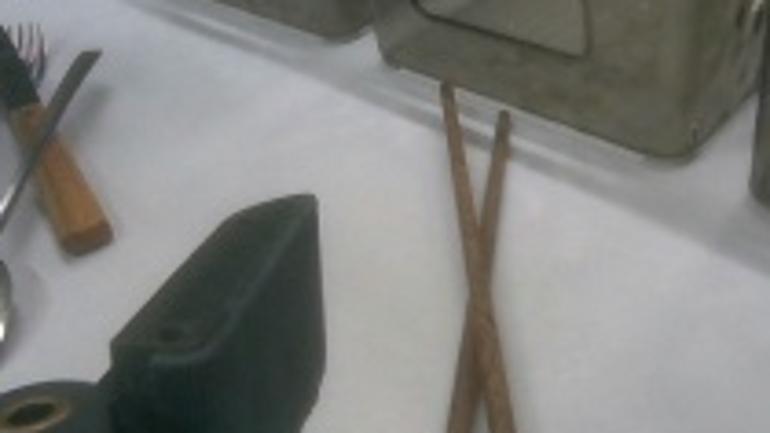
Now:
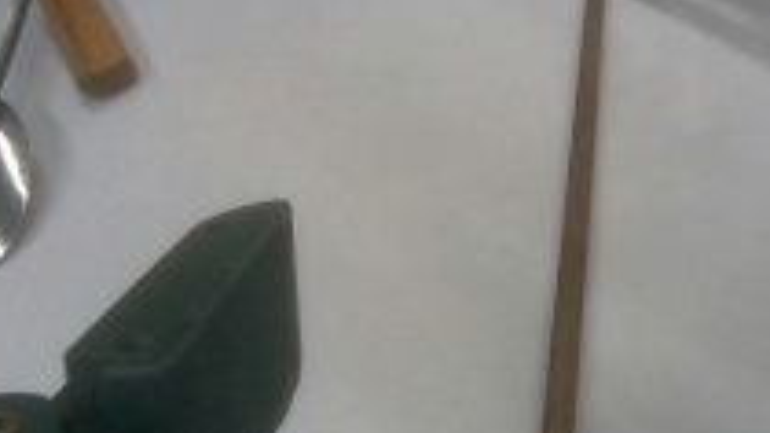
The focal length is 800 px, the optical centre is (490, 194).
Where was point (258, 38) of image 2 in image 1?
[218, 206]
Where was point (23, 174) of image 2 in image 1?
[1, 315]
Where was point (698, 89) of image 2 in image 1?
[577, 231]
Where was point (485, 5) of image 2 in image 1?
[408, 177]
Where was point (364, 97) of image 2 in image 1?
hidden
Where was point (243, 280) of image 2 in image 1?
on the gripper
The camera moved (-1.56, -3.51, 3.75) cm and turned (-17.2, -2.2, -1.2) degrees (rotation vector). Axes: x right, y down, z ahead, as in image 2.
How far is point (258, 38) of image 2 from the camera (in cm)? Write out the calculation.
Same point in image 1: (218, 206)
Lens distortion: small
Corrected for the turn = (218, 206) rotated by (17.2, 2.2, 1.2) degrees = (244, -45)
Shift in y = -45 - 38 = -83 px
Pixels from centre = -45 - 194 = -239 px
Depth = (focal length * move down - pixels from centre * move ahead) / shift = (800 * (-3.51) - (-239) * 3.75) / (-83) = (-2808 - (-896.25)) / (-83) = -1911.75 / (-83) = 23.0 cm
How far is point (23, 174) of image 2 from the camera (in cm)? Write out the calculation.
Same point in image 1: (1, 315)
Lens distortion: small
Corrected for the turn = (1, 315) rotated by (17.2, 2.2, 1.2) degrees = (42, 63)
Shift in y = 63 - 174 = -111 px
Pixels from centre = 63 - 194 = -131 px
Depth = (focal length * move down - pixels from centre * move ahead) / shift = (800 * (-3.51) - (-131) * 3.75) / (-111) = (-2808 - (-491.25)) / (-111) = -2316.75 / (-111) = 20.9 cm
